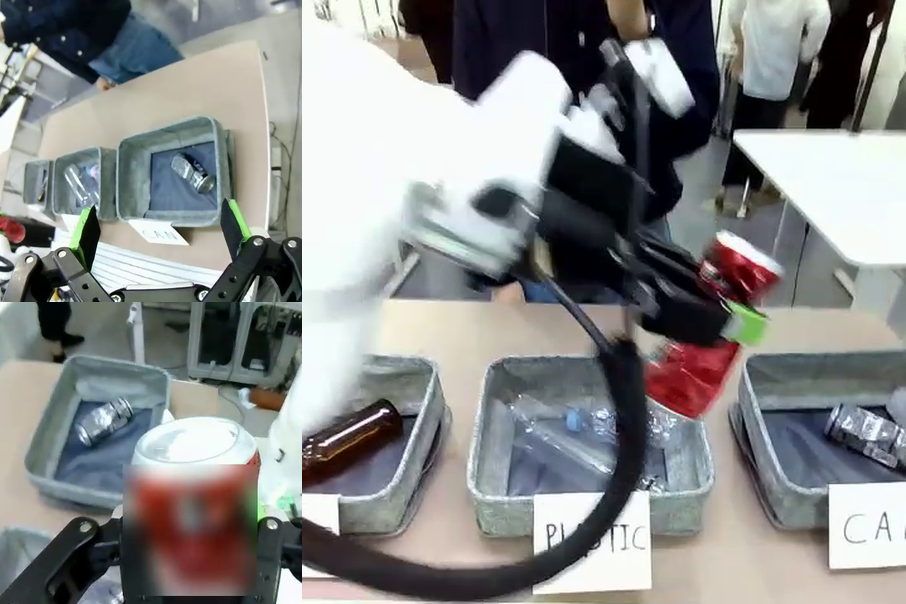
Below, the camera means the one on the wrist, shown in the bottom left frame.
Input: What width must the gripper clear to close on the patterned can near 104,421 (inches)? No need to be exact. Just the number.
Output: 2
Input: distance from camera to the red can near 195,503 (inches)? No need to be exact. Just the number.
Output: 3
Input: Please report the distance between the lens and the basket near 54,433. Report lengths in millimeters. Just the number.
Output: 542
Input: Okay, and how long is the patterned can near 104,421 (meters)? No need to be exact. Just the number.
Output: 0.12
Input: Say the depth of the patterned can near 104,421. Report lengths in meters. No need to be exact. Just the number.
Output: 0.56
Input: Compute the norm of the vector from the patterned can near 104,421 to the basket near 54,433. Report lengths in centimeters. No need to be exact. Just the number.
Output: 10
